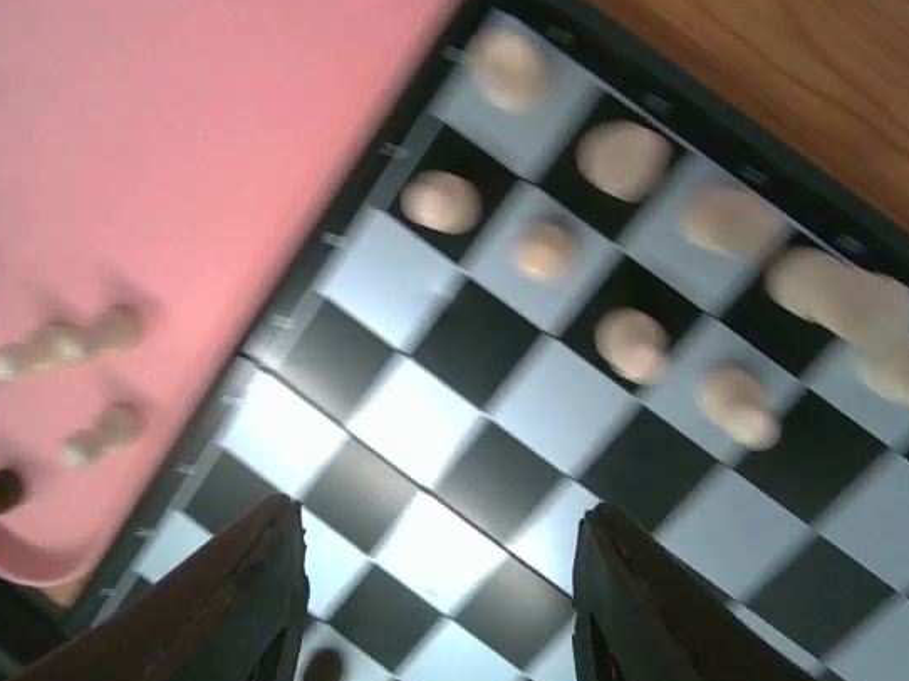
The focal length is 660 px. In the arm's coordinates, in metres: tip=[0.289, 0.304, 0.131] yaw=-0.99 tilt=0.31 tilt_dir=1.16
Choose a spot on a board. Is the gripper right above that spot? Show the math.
Board: pixel (421, 391)
Where the gripper would land: (508, 353)
Offset right in the picture ~ -0.027 m
Offset up in the picture ~ -0.014 m
Picture right, in the arm's axes = (cos(yaw), sin(yaw)) = (cos(-0.99), sin(-0.99)) = (0.549, -0.836)
Picture up, in the arm's axes = (-sin(yaw), cos(yaw)) = (0.836, 0.549)
Move = offset right * picture right + offset up * picture up = -0.027 * (0.549, -0.836) + (-0.014) * (0.836, 0.549) = (-0.027, 0.015) m
New position = tip + move = (0.289, 0.304) + (-0.027, 0.015) = (0.262, 0.319) m
Distance to move = sqrt((-0.027)**2 + 0.015**2) = 0.031 m
Lined up (within 0.02 m)? 0.031 >= 0.02, so no
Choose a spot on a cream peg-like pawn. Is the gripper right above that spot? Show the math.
Cream peg-like pawn: pixel (733, 403)
Where the gripper would land: (508, 353)
Offset right in the picture ~ 0.060 m
Offset up in the picture ~ -0.006 m
Picture right, in the arm's axes = (cos(yaw), sin(yaw)) = (cos(-0.99), sin(-0.99)) = (0.549, -0.836)
Picture up, in the arm's axes = (-sin(yaw), cos(yaw)) = (0.836, 0.549)
Move = offset right * picture right + offset up * picture up = 0.060 * (0.549, -0.836) + (-0.006) * (0.836, 0.549) = (0.028, -0.053) m
New position = tip + move = (0.289, 0.304) + (0.028, -0.053) = (0.317, 0.251) m
Distance to move = sqrt(0.028**2 + (-0.053)**2) = 0.060 m
Lined up (within 0.02 m)? 0.060 >= 0.02, so no
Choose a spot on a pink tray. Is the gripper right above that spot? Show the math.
Pink tray: pixel (181, 69)
Where the gripper would land: (508, 353)
Offset right in the picture ~ -0.108 m
Offset up in the picture ~ 0.084 m
Picture right, in the arm's axes = (cos(yaw), sin(yaw)) = (cos(-0.99), sin(-0.99)) = (0.549, -0.836)
Picture up, in the arm's axes = (-sin(yaw), cos(yaw)) = (0.836, 0.549)
Move = offset right * picture right + offset up * picture up = -0.108 * (0.549, -0.836) + 0.084 * (0.836, 0.549) = (0.011, 0.136) m
New position = tip + move = (0.289, 0.304) + (0.011, 0.136) = (0.300, 0.440) m
Distance to move = sqrt(0.011**2 + 0.136**2) = 0.136 m
Lined up (within 0.02 m)? 0.136 >= 0.02, so no
